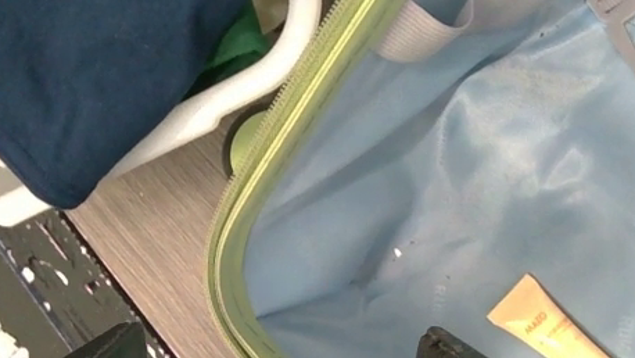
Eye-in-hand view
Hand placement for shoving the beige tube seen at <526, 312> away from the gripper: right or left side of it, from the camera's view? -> left
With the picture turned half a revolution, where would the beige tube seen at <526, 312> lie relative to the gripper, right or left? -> left
